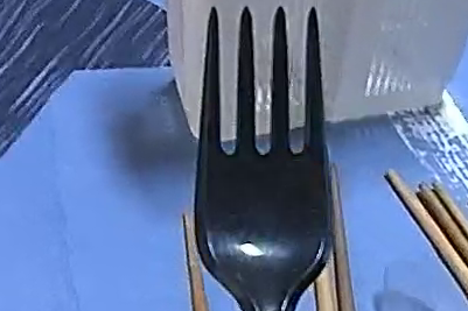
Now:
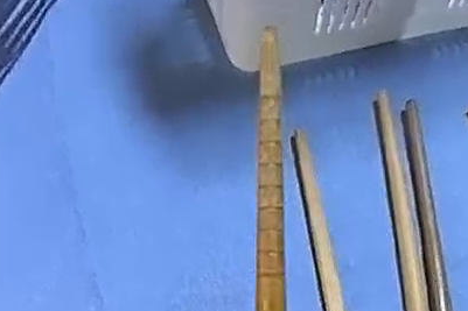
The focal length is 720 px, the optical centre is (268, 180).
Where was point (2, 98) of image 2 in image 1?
[12, 154]
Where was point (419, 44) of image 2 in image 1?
[344, 126]
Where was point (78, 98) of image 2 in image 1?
[73, 157]
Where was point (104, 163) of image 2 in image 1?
[90, 205]
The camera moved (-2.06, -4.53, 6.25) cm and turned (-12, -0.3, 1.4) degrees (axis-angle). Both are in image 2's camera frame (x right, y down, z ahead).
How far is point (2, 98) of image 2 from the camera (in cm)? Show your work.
In image 1: (12, 154)
Lens distortion: too large to triangulate
Estimated depth ≈ 25.0 cm
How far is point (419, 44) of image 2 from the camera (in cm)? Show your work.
In image 1: (344, 126)
Lens distortion: too large to triangulate
Estimated depth ≈ 27.1 cm
